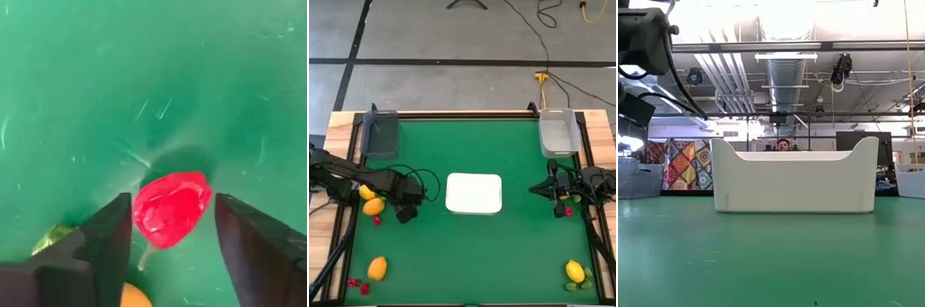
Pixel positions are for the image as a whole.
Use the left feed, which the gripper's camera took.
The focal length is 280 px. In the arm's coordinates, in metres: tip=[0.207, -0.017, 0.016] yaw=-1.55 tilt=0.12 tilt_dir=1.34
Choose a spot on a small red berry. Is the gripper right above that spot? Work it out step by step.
Small red berry: at (170, 209)
Where the gripper would land: (174, 203)
Offset right in the picture ≈ -0.002 m
Offset up in the picture ≈ -0.002 m
Picture right, in the arm's axes = (cos(yaw), sin(yaw)) = (cos(-1.55), sin(-1.55)) = (0.021, -1.000)
Picture up, in the arm's axes = (-sin(yaw), cos(yaw)) = (1.000, 0.021)
Move = offset right × picture right + offset up × picture up = -0.002 × (0.021, -1.000) + (-0.002) × (1.000, 0.021) = (-0.002, 0.002) m
New position = tip + move = (0.207, -0.017) + (-0.002, 0.002) = (0.205, -0.015) m
Distance to move = √((-0.002)² + 0.002²) = 0.003 m
Lined up (within 0.02 m)? 0.003 < 0.02, so yes
